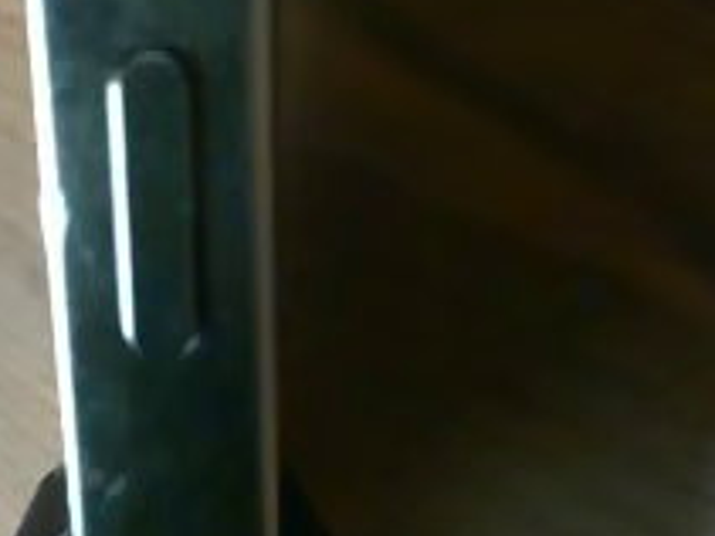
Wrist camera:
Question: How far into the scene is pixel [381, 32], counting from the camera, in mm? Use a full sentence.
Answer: Measured from the camera, pixel [381, 32] is 108 mm away.

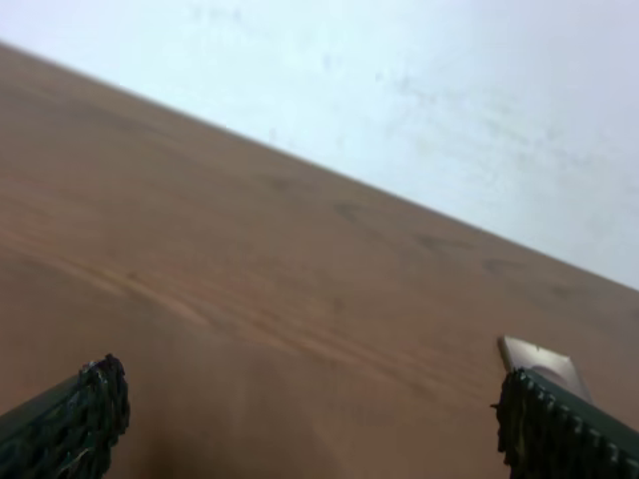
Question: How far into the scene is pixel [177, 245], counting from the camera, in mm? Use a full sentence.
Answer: Measured from the camera, pixel [177, 245] is 364 mm away.

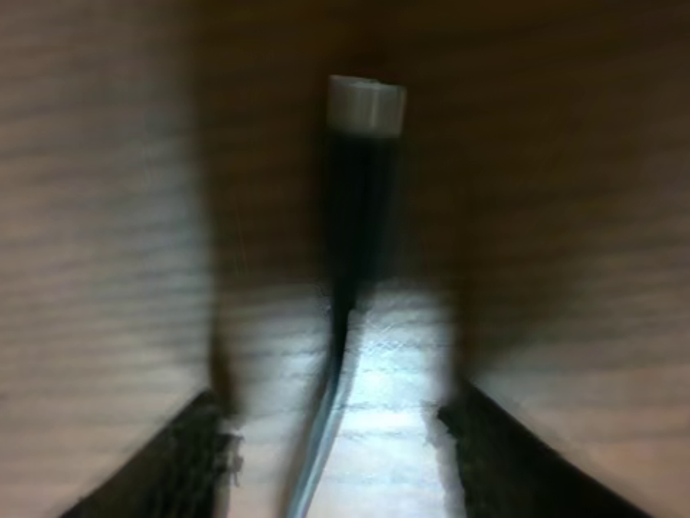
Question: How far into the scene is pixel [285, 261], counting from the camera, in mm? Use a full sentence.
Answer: Measured from the camera, pixel [285, 261] is 89 mm away.

